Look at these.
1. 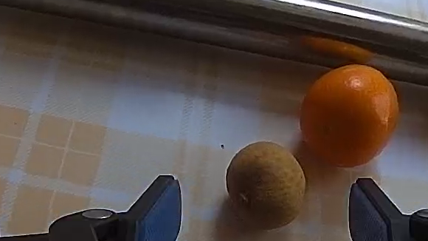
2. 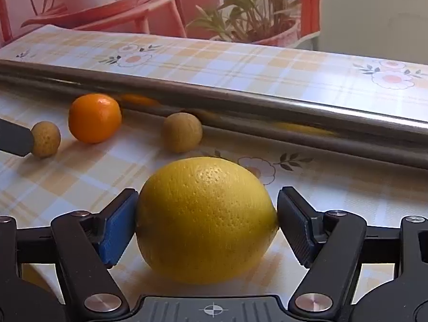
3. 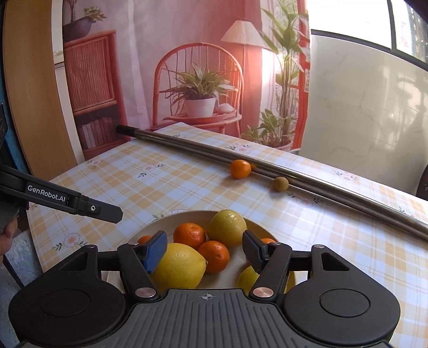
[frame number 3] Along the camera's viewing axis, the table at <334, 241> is 0.230 m out.
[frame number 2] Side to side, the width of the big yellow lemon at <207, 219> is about 0.048 m.
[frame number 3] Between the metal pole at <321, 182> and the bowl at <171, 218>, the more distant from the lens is the metal pole.
